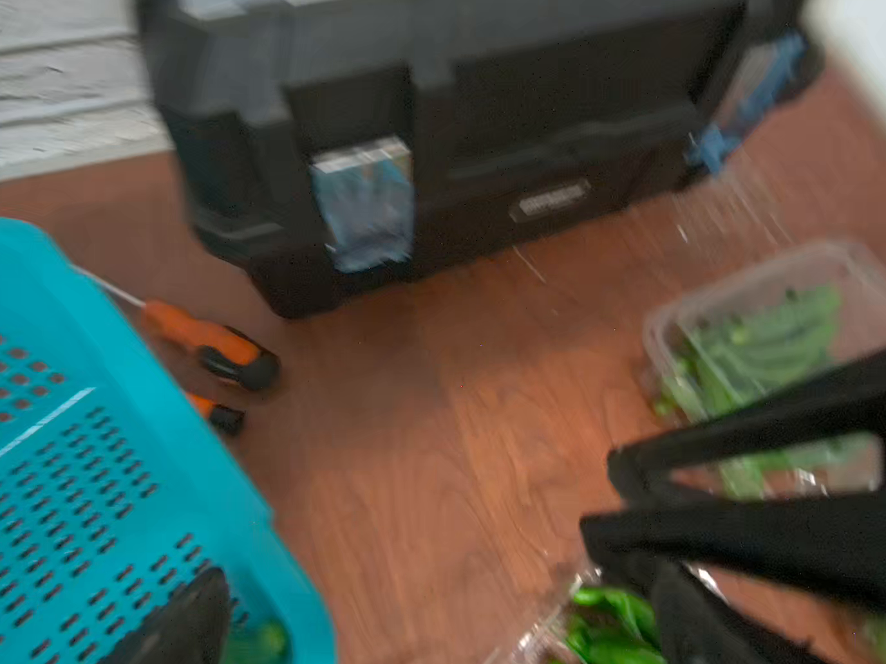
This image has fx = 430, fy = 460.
Left or right of the gripper: the orange-and-black screwdriver at [225, 350]? Answer: left
Straight-line distance, gripper fingertips to the blue basket at [45, 493] in cm? Just the number. Answer: 28.3
fingertips to the orange-and-black screwdriver at [225, 350], forward component along the approach axis only in cm? Just the number. Answer: 16.8
Sideways move to line up with the black toolbox at [543, 61], please. In cm, please. Just the number. Count right as positive. Answer: +4.5
What depth would a depth sensor at the camera report for the black toolbox at [543, 61] in cm? Just the number. Answer: 20.0
